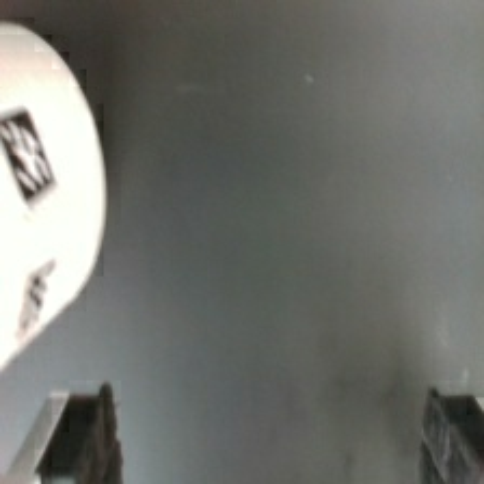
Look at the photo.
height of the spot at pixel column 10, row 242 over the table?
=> roughly 0.071 m
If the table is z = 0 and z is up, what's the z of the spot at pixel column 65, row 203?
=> roughly 0.036 m
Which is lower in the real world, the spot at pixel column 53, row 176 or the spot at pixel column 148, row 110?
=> the spot at pixel column 148, row 110
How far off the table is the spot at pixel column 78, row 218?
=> roughly 0.026 m
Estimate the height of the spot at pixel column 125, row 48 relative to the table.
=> roughly 0.000 m
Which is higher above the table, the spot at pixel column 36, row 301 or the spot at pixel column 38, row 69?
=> the spot at pixel column 36, row 301
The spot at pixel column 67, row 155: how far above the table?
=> roughly 0.028 m
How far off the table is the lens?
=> roughly 0.193 m
